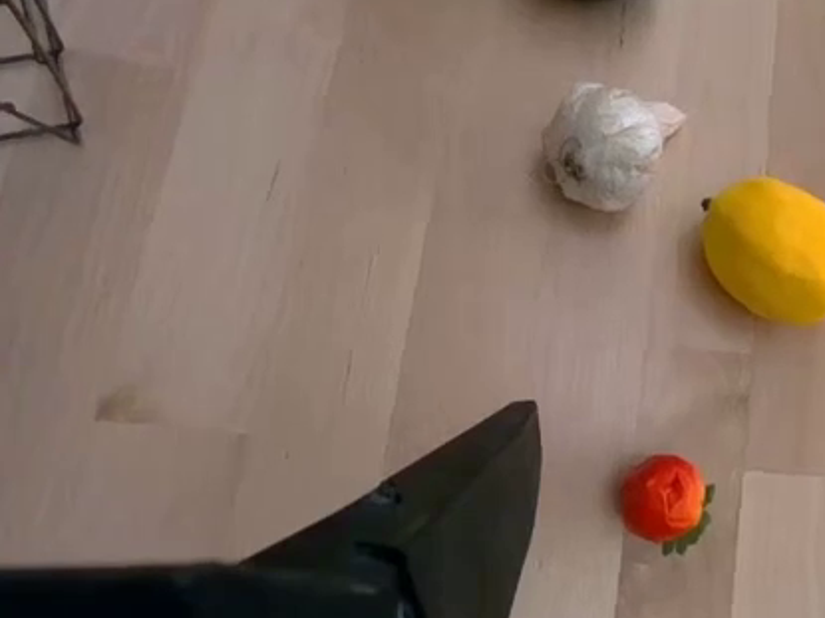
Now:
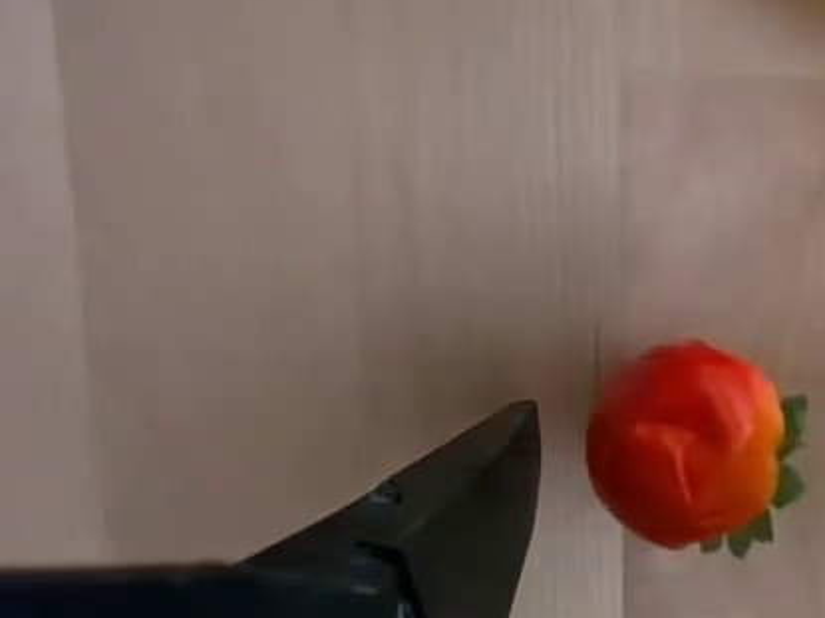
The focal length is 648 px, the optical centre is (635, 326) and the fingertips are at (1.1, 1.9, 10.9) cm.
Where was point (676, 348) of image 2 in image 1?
[664, 456]
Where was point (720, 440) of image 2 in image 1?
[681, 492]
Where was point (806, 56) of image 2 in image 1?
[722, 342]
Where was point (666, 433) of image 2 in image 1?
[659, 486]
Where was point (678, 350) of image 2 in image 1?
[665, 456]
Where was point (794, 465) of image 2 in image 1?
[708, 511]
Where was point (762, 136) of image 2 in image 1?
[703, 373]
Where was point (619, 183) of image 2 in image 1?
[640, 385]
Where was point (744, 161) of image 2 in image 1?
[694, 383]
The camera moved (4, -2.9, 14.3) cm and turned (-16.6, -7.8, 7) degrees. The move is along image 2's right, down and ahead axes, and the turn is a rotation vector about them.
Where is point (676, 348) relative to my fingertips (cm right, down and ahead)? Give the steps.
Match in image 1: (664, 456)
Lens distortion: small
With the camera's turn undone = (664, 456) rotated by (16.6, 7.8, -7) degrees = (757, 257)
Disparity in y = 257 - 348 = -91 px
Pixels from centre = 257 - 326 = -69 px
Depth = (focal length * move down - pixels from centre * move ahead) / disparity = (648 * (-2.9) - (-69) * 14.3) / (-91) = (-1879.2 - (-986.7)) / (-91) = -892.5 / (-91) = 9.8 cm
Right of the camera = (x - centre x) * depth / focal length = (676 - 635) * 9.8 / 648 = 0.6 cm
Down from the camera = (y - centre y) * depth / focal length = (348 - 326) * 9.8 / 648 = 0.3 cm
Offset = (right, down, depth) - fingertips = (0.6, 0.3, 9.8) - (1.1, 1.9, 10.9) = (-0.5, -1.6, -1.1) cm
Would closing now pinch that exact spot? no
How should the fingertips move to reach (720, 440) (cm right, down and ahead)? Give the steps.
Match in image 1: (681, 492)
Lens distortion: small
With the camera's turn undone = (681, 492) rotated by (16.6, 7.8, -7) degrees = (777, 290)
Disparity in y = 290 - 440 = -150 px
Pixels from centre = 290 - 326 = -36 px
Depth = (focal length * move down - pixels from centre * move ahead) / disparity = (648 * (-2.9) - (-36) * 14.3) / (-150) = (-1879.2 - (-514.8)) / (-150) = -1364.4 / (-150) = 9.1 cm
Right of the camera = (x - centre x) * depth / focal length = (720 - 635) * 9.1 / 648 = 1.2 cm
Down from the camera = (y - centre y) * depth / focal length = (440 - 326) * 9.1 / 648 = 1.6 cm
Offset = (right, down, depth) - fingertips = (1.2, 1.6, 9.1) - (1.1, 1.9, 10.9) = (0.1, -0.3, -1.8) cm
Would closing now pinch that exact spot? yes
